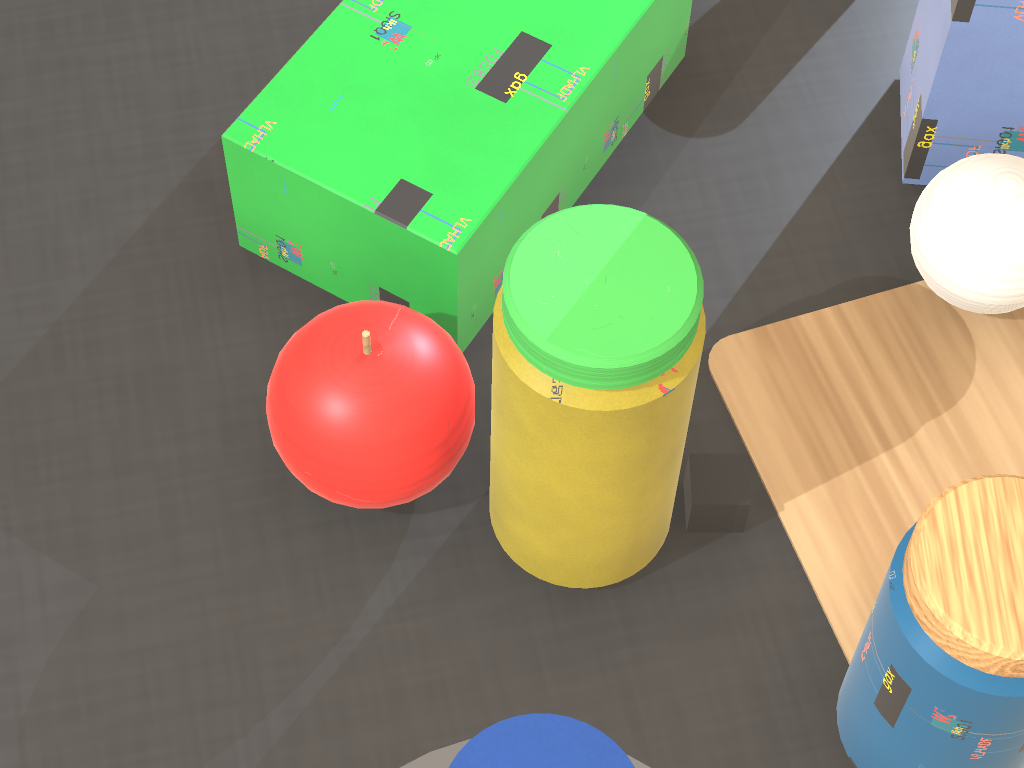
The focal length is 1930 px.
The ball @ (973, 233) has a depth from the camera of 0.658 m.
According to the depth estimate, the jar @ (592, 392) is 0.538 m from the camera.
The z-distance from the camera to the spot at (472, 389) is 0.633 m.
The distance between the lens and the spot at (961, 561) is 0.515 m.
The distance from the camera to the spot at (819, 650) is 0.629 m.
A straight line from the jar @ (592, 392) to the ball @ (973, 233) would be 0.189 m long.
